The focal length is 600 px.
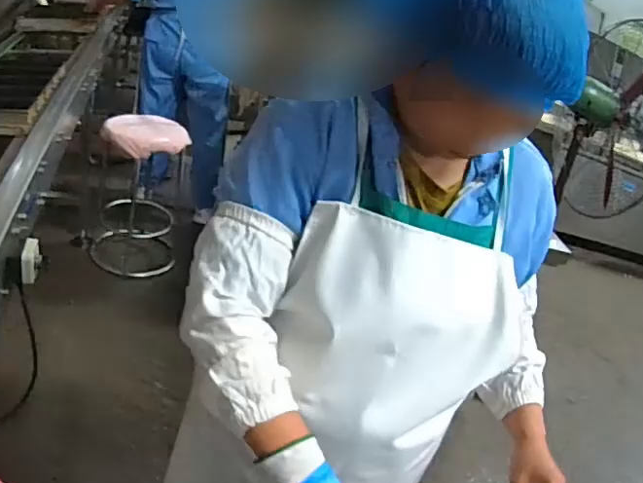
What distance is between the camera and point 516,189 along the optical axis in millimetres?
721

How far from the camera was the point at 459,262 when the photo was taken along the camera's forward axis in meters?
0.669

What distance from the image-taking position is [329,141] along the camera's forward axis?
631mm

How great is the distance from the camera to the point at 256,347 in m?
0.623

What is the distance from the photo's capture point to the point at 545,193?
0.746 metres

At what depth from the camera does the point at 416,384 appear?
0.685 metres

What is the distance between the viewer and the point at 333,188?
63.7 cm
